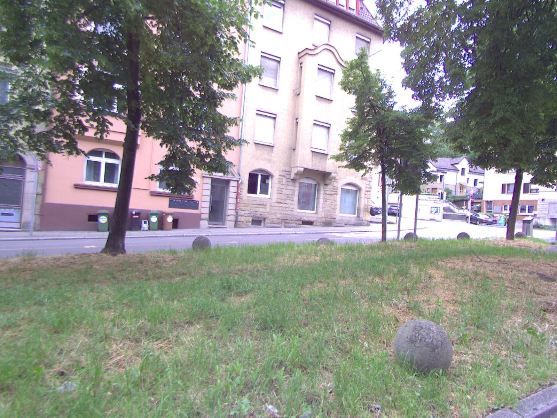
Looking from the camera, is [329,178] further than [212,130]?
Yes

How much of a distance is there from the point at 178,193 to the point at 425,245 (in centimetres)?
721

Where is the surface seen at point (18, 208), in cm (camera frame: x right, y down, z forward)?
(-1101, -2, 1466)

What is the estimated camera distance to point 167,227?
54.7 ft

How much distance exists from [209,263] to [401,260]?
12.9 ft

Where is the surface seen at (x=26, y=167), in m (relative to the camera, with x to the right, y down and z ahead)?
(-10.58, -1.69, 14.52)

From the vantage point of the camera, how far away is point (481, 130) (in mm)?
8037

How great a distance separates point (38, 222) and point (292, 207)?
12774 millimetres

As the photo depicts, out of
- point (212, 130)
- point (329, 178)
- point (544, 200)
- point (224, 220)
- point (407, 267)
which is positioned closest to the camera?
point (407, 267)

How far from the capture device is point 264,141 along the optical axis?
66.2 feet

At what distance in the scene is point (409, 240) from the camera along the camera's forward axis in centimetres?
1161

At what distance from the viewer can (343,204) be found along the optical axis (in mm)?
23770

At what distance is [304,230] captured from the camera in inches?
730

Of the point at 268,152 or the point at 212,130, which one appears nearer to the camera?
the point at 212,130

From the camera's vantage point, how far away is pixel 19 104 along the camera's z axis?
201 inches

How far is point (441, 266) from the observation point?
6.82 m

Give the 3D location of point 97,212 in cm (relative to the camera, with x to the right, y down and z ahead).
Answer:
(-795, 14, 1517)

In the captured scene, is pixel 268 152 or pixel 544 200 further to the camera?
pixel 544 200

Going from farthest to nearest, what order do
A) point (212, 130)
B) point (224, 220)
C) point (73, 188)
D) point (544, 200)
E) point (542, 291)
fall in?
point (544, 200) > point (224, 220) > point (73, 188) > point (212, 130) > point (542, 291)

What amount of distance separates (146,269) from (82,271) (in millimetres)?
961

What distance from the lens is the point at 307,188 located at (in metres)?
22.3

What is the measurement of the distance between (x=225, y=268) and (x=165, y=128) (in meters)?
2.58

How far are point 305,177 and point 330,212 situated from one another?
275 cm
